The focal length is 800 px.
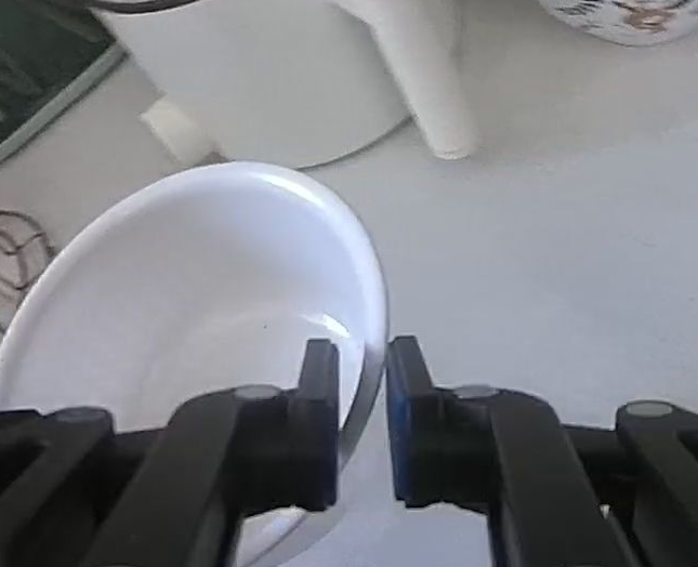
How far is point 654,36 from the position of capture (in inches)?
13.47

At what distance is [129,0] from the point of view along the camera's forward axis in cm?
31.6

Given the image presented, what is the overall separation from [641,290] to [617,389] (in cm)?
4.4

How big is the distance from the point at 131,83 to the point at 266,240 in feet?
1.23

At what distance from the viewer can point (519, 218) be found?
352 millimetres

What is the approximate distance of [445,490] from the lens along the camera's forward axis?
0.10 metres

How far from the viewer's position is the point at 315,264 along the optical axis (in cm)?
18.1

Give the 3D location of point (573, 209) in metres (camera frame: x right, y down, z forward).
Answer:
(0.099, -0.031, 0.343)

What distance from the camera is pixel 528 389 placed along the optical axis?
1.025 feet

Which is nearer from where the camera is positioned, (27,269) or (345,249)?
(345,249)

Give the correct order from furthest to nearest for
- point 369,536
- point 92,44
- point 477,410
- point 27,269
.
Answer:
point 92,44
point 27,269
point 369,536
point 477,410

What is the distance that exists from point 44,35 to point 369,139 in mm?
254

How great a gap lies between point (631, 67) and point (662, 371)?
6.27 inches

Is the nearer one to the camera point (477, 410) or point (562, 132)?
point (477, 410)

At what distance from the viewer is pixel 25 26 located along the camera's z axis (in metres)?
0.48

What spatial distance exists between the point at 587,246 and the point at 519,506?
0.903ft

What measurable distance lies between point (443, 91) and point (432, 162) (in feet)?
0.22

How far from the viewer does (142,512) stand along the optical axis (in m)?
0.07

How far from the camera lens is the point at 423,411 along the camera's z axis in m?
0.11

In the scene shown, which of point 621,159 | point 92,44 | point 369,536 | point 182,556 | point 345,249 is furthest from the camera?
point 92,44

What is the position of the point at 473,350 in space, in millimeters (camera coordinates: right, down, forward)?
(52, 28, 331)

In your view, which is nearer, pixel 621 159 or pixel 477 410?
pixel 477 410

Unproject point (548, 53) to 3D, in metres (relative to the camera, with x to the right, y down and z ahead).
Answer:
(0.103, -0.117, 0.390)
